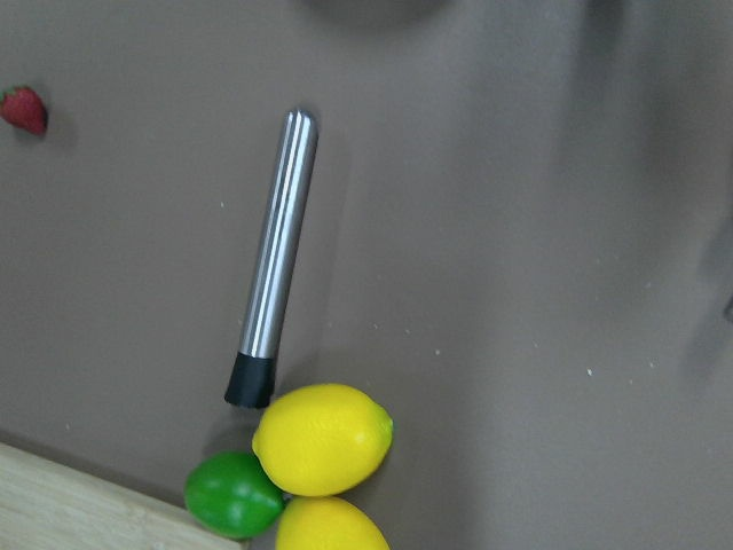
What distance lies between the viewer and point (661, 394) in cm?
33.2

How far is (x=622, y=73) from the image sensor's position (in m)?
0.34

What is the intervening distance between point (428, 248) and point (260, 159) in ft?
0.46

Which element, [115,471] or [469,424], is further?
[115,471]

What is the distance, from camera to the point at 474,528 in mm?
355

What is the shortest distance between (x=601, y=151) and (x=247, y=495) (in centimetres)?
32.0

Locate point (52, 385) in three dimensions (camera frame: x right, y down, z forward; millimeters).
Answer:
(-254, 90, 425)

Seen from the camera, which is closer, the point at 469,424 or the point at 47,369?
the point at 469,424

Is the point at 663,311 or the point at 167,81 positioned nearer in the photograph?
the point at 663,311

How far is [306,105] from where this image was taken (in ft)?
1.25

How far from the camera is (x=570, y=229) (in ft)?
1.13

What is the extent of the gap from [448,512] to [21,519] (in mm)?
334

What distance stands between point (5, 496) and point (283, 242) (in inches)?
12.15

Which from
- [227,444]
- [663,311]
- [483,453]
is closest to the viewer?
[663,311]

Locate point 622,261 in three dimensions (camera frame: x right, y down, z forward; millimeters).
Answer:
(162, -7, 337)

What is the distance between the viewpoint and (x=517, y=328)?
0.35m

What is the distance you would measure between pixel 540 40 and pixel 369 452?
28.7cm

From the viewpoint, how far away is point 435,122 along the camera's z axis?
36.2 cm

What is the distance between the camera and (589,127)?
13.43 inches

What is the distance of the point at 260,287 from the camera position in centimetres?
36.7

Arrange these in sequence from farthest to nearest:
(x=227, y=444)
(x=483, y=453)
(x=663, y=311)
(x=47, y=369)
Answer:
(x=47, y=369) > (x=227, y=444) > (x=483, y=453) > (x=663, y=311)

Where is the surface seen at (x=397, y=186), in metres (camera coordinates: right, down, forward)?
(0.021, -0.060, 0.367)

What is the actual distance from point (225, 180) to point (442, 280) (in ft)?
0.58
